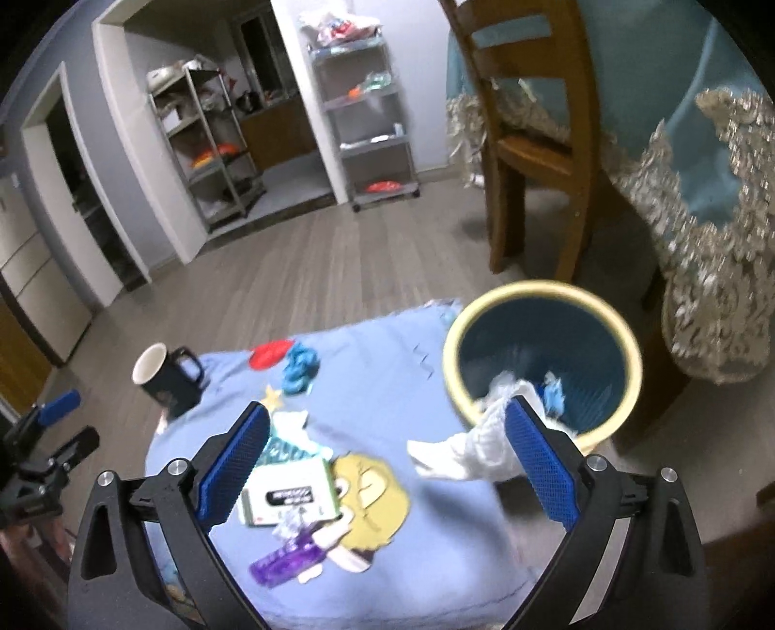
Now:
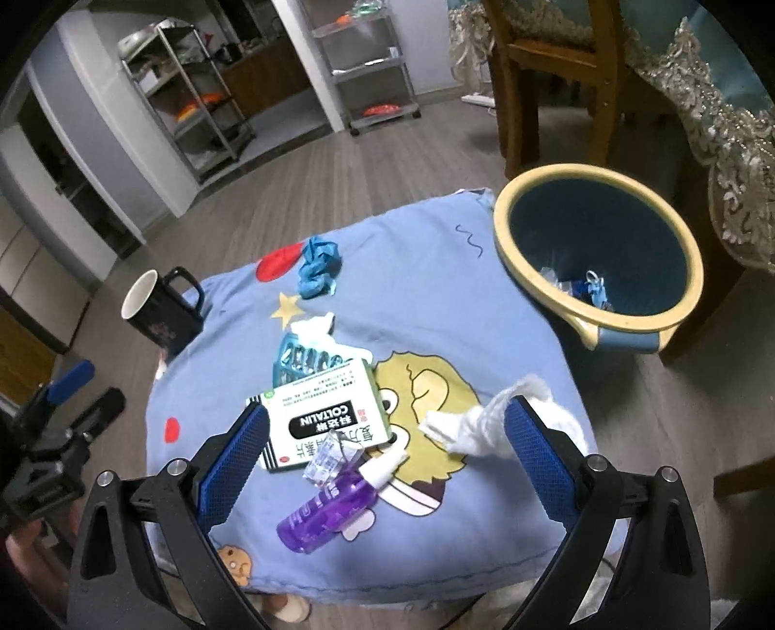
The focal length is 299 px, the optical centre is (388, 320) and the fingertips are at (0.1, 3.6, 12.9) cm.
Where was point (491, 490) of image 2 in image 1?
[411, 559]
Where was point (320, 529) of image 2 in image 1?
[281, 572]
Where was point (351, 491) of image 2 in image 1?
[306, 549]
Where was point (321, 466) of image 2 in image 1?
[286, 528]
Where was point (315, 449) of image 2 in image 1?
[282, 515]
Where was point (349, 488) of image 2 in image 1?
[305, 546]
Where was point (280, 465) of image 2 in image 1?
[256, 523]
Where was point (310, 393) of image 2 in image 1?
[283, 474]
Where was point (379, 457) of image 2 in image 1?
[329, 527]
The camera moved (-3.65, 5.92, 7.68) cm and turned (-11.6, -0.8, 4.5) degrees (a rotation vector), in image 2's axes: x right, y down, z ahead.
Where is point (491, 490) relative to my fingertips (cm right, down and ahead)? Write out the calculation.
Same point in image 1: (411, 559)
Lens distortion: too large to triangulate
Depth ≈ 18.6 cm
Right of the camera ≈ 7.7 cm
Down from the camera ≈ 12.6 cm
From the fingertips = (right, down, depth) − fingertips = (7.7, 12.6, 18.6) − (0.1, 3.6, 12.9) = (7.6, 9.0, 5.7) cm
Between the fingers? no
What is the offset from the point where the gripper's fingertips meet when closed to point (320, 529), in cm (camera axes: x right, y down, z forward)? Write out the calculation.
Same point in image 1: (281, 572)
Lens distortion: too large to triangulate
Depth ≈ 18.4 cm
Right of the camera ≈ -5.2 cm
Down from the camera ≈ 16.1 cm
From the fingertips = (right, down, depth) − fingertips = (-5.2, 16.1, 18.4) − (0.1, 3.6, 12.9) = (-5.3, 12.5, 5.5) cm
Between the fingers? no
